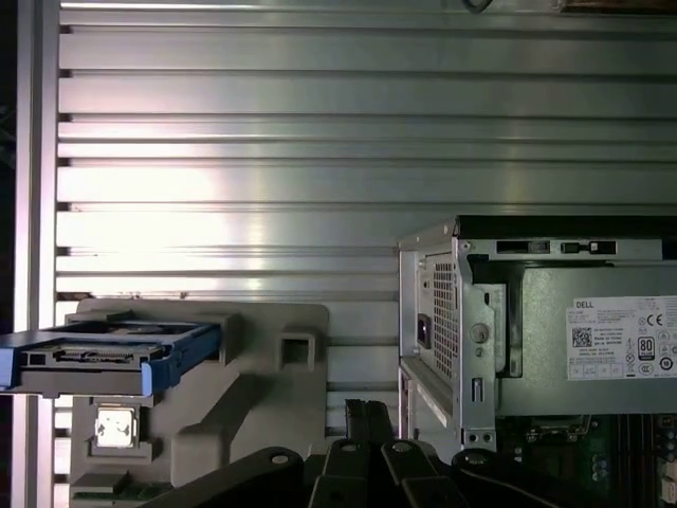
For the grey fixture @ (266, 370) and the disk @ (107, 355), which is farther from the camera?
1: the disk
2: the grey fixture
2
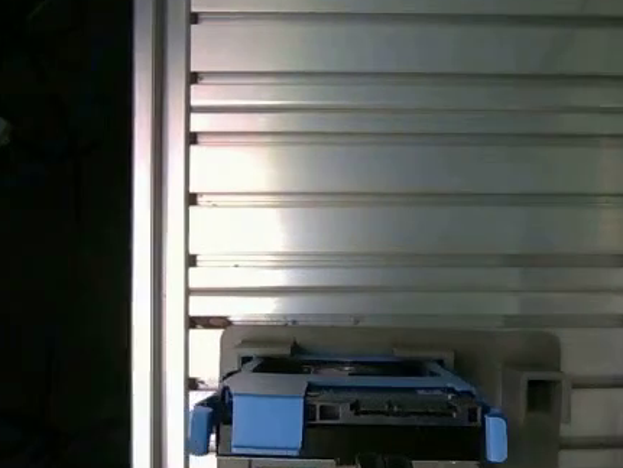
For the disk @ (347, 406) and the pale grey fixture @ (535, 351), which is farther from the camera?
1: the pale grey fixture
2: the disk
1
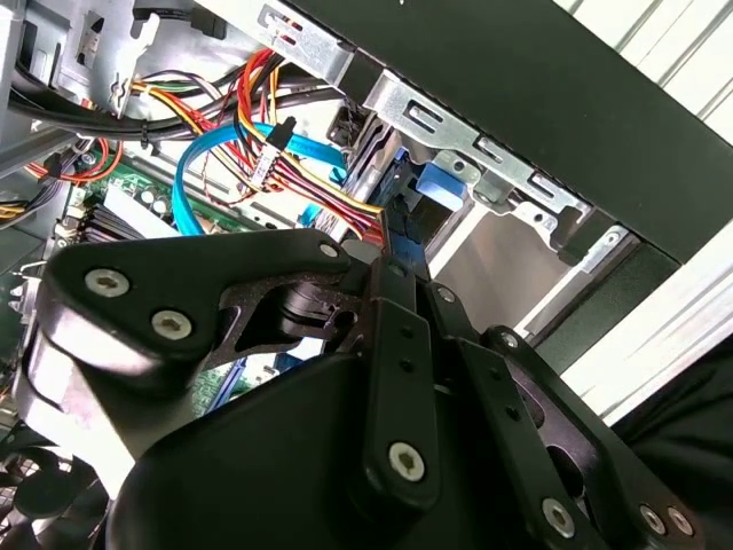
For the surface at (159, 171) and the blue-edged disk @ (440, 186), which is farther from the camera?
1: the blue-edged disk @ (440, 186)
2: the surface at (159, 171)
2
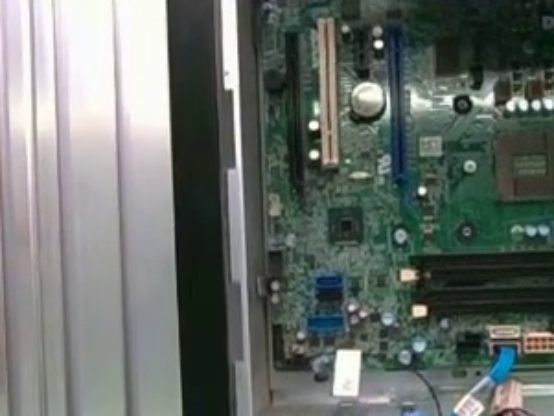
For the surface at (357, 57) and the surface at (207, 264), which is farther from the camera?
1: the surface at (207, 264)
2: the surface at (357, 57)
2
